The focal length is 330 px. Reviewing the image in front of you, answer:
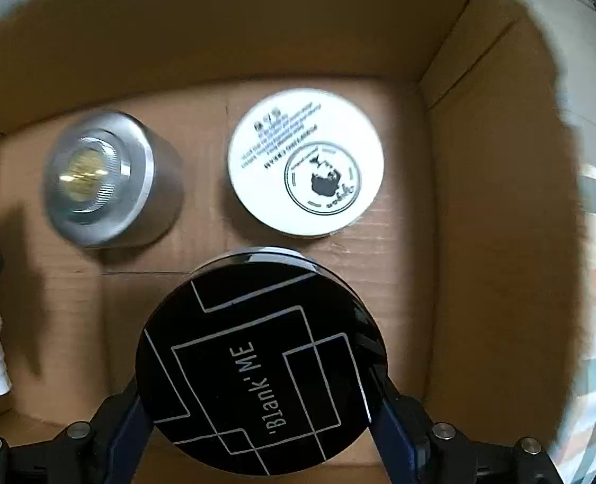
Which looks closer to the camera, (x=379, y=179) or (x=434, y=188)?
(x=379, y=179)

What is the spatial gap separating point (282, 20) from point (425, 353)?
0.186m

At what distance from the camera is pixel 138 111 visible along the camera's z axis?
0.175 meters

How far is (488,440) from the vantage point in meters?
0.101

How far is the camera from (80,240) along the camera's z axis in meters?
0.125

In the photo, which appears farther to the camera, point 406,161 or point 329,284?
point 406,161

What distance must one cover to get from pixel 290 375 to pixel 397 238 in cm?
11.0

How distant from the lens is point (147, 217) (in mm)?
139

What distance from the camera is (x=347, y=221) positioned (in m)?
0.133

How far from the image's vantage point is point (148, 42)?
0.129 m

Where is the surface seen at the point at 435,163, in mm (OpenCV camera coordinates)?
(79, -46, 172)

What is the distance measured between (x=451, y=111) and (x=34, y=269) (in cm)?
27.5

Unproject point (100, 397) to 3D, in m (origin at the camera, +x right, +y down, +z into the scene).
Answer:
(-0.129, 0.101, 0.168)

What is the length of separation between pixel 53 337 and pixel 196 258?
12.2 cm

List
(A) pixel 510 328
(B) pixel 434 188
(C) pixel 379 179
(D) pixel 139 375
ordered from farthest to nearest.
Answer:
(B) pixel 434 188, (C) pixel 379 179, (A) pixel 510 328, (D) pixel 139 375

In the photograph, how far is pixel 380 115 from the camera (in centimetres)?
17.2

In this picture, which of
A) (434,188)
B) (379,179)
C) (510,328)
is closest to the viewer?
(510,328)

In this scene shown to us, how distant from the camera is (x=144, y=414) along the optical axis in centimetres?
8.0

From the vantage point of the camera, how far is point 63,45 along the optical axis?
0.365 ft

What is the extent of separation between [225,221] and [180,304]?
101mm

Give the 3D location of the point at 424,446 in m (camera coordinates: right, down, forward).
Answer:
(0.033, 0.049, 0.065)
